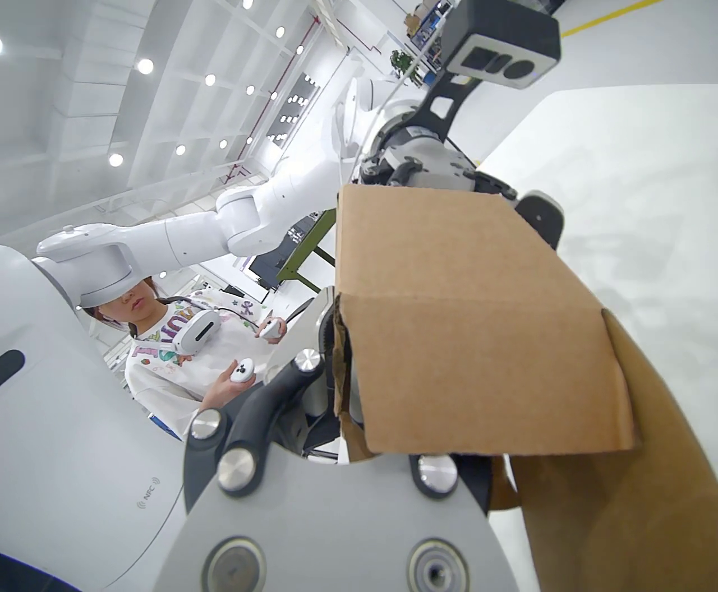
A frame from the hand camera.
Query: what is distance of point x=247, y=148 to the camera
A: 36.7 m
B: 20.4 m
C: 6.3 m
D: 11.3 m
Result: C
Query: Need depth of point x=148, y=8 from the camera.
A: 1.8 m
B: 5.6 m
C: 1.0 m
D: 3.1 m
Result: D
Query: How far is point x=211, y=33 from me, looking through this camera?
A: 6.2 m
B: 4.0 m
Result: B
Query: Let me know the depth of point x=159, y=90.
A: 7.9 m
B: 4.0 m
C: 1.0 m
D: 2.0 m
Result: B
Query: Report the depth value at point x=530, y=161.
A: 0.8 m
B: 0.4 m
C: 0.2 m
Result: B
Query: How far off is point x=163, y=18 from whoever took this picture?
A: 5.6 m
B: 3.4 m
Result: B
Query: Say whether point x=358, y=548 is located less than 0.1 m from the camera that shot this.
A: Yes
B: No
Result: A
